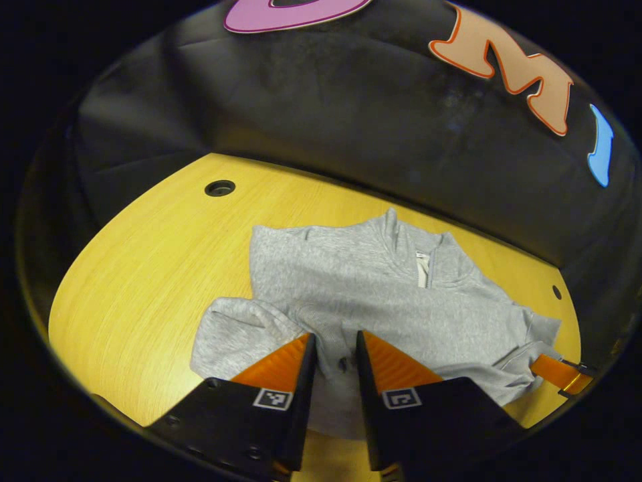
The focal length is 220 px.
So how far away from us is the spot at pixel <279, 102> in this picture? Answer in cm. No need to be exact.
Somewhere near 28 cm.

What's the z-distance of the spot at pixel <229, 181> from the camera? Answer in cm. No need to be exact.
The spot at pixel <229, 181> sits about 34 cm away.

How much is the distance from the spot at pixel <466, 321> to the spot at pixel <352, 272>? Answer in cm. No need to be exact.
Somewhere around 16 cm.

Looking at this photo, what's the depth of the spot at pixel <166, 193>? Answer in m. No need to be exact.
Close to 0.29 m.

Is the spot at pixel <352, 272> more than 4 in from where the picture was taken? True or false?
true

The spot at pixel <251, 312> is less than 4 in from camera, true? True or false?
false

